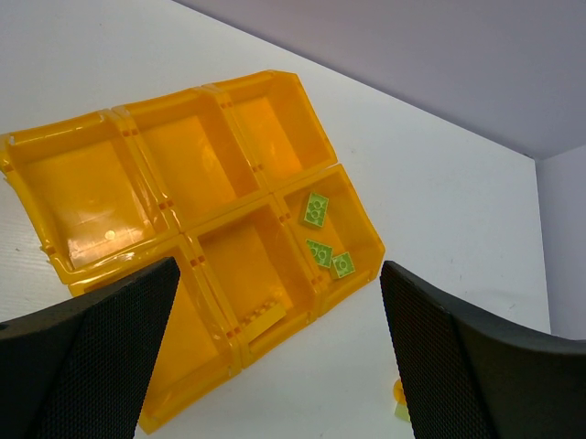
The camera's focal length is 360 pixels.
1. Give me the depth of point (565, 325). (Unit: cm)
76.0 centimeters.
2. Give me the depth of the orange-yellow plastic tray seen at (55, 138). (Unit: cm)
39.8 centimeters.
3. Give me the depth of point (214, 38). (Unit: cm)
54.5 centimeters.
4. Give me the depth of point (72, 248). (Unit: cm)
40.9 centimeters.
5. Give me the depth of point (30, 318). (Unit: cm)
8.4 centimeters.
